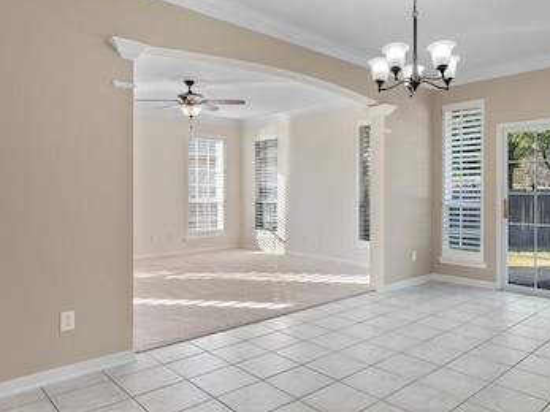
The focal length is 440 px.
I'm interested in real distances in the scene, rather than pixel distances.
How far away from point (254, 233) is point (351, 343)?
20.8 ft

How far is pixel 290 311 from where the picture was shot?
4766 millimetres

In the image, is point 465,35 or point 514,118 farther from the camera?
point 514,118

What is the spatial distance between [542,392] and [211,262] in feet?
20.4

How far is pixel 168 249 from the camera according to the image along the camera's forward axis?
9.01 m

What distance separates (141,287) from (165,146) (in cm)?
362

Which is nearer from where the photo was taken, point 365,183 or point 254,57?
point 254,57

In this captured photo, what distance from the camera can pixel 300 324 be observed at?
4.32 meters

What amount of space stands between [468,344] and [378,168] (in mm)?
2648

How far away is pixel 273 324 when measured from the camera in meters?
4.35

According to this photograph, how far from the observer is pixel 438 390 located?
277 centimetres

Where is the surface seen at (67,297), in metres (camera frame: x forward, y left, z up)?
(3.20, 1.42, -0.63)

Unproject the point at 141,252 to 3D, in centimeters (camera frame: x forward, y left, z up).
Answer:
(861, 247, -89)

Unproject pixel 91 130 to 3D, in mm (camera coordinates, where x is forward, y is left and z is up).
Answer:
(3282, 1293, 537)

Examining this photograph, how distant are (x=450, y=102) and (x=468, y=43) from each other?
143 cm

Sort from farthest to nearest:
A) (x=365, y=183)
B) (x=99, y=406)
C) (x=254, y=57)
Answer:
(x=365, y=183) > (x=254, y=57) > (x=99, y=406)

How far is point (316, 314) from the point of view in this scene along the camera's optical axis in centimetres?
464

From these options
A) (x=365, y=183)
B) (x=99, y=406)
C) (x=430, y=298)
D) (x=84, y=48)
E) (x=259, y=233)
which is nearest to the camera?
(x=99, y=406)

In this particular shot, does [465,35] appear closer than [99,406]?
No

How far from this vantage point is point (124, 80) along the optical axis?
3418 mm

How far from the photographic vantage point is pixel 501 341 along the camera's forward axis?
3.63 meters

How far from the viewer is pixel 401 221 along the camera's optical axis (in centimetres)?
579

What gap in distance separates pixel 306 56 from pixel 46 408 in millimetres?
3805
